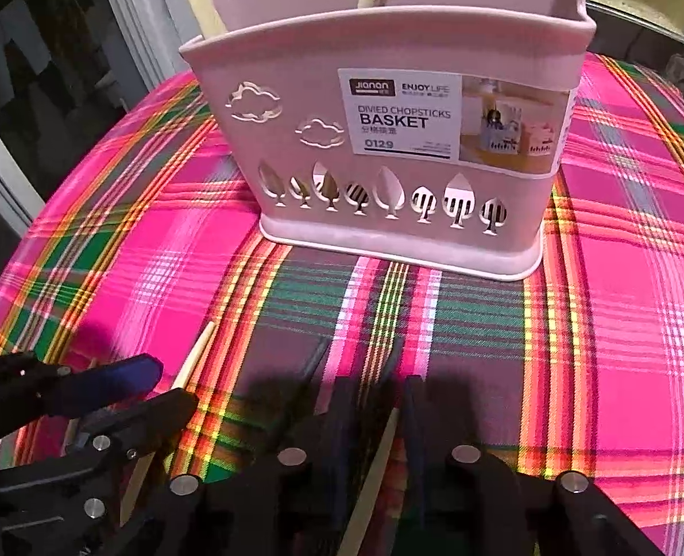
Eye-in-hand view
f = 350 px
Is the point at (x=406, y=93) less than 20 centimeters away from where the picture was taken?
yes
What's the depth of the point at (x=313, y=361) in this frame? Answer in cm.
approximately 13.8 centimeters
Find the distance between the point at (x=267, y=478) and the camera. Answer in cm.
approximately 6.9 centimeters
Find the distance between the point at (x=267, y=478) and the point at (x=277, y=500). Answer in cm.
approximately 0.8 centimeters
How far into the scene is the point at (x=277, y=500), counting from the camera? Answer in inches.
approximately 2.4 inches
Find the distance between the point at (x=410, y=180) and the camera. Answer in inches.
approximately 4.9 inches
